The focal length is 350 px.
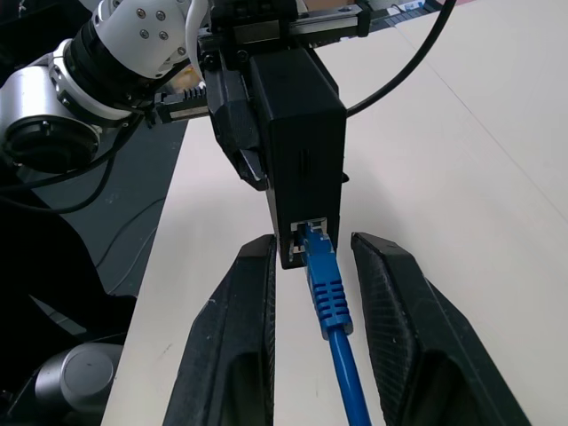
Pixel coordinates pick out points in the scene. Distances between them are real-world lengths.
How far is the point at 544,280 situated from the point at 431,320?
0.251 meters

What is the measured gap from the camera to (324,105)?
9.6 cm

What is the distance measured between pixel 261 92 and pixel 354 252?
5.3 cm

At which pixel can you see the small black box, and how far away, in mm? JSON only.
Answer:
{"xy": [297, 151], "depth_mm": 100}

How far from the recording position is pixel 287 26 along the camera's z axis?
0.132 meters

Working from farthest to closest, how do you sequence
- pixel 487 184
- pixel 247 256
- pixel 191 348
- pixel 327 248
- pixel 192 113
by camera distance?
pixel 487 184
pixel 192 113
pixel 327 248
pixel 247 256
pixel 191 348

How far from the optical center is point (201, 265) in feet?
1.107

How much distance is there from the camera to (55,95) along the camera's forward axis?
23.0cm

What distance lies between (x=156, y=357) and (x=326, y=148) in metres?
0.256

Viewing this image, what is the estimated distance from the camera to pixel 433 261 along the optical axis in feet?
0.927

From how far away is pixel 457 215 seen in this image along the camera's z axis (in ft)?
1.011

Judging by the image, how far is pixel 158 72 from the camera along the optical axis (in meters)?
0.222

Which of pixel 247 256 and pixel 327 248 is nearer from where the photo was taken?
pixel 247 256

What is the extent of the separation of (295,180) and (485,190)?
0.924 feet

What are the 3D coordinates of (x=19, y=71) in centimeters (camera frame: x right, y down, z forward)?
(-17.7, -9.6, 23.8)

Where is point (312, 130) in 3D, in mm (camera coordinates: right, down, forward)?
(9, -22, 97)

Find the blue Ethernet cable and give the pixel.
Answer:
(328, 294)

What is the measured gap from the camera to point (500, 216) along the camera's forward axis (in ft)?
0.970

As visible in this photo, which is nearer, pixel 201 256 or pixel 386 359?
pixel 386 359
